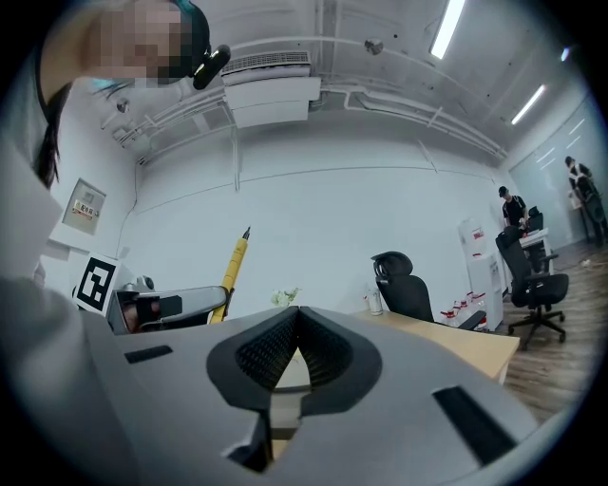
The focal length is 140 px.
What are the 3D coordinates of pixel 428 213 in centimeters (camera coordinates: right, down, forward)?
(141.5, -27.7, 127.7)

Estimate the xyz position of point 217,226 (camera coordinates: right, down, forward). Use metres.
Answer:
(-0.804, -0.109, 1.240)

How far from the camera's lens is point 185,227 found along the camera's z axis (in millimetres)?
1246

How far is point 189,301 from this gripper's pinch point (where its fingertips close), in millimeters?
116

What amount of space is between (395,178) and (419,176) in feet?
1.413

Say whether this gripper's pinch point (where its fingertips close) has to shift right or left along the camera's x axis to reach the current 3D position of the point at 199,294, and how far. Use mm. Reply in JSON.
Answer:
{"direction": "left", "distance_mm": 108}

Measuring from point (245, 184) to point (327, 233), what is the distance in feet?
3.146

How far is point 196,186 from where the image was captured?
1.383 m

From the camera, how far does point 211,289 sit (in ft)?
0.478

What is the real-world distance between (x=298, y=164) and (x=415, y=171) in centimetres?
149.1

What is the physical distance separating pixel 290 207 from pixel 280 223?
0.178m

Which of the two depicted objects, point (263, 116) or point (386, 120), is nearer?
point (263, 116)

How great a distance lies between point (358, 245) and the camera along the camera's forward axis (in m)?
1.178

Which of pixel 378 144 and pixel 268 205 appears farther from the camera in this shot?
pixel 378 144

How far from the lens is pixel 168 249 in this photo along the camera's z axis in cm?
118.4

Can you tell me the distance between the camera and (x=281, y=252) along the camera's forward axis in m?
1.165

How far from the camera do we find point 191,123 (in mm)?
1449

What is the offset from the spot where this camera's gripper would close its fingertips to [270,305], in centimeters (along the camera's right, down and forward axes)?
(-24.0, 47.2, 93.5)

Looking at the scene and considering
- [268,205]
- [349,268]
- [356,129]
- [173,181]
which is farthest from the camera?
[356,129]

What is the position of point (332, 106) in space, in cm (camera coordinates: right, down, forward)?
(44.4, -188.1, 160.0)

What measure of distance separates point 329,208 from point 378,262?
0.664 metres

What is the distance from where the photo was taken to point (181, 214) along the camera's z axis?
4.227 feet

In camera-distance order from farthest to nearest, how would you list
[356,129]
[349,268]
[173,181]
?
[356,129], [173,181], [349,268]

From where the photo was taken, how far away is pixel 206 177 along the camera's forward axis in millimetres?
1412

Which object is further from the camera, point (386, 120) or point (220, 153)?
point (386, 120)

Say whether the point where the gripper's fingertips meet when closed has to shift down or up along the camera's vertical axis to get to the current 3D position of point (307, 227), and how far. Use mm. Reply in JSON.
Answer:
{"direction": "up", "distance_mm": 145}

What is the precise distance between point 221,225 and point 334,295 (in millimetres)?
1174
